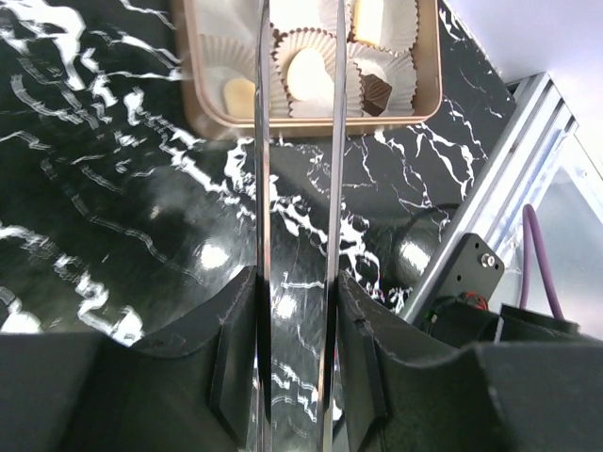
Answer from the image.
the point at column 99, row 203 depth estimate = 9 in.
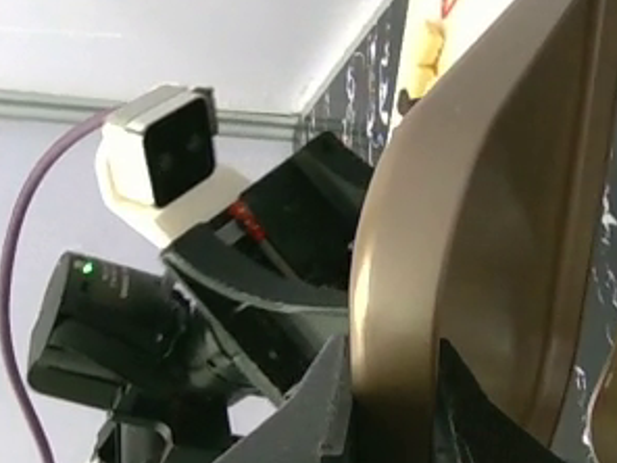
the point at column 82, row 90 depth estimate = 43 in.
